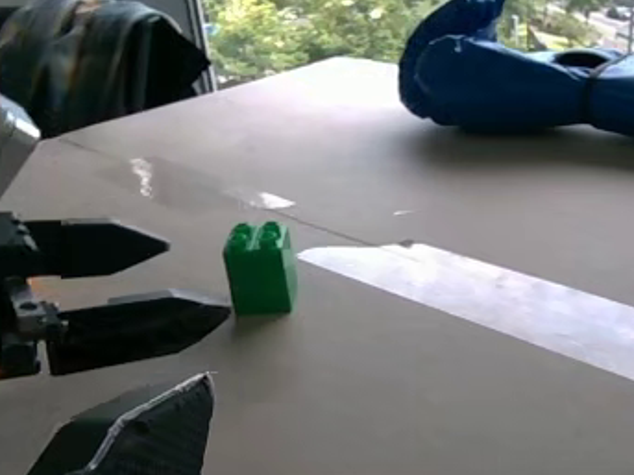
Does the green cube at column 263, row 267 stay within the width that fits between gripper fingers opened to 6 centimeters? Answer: yep
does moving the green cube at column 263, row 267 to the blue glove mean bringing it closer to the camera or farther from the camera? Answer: farther
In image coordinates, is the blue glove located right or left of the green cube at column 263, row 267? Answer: right
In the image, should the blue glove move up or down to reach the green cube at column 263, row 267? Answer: down
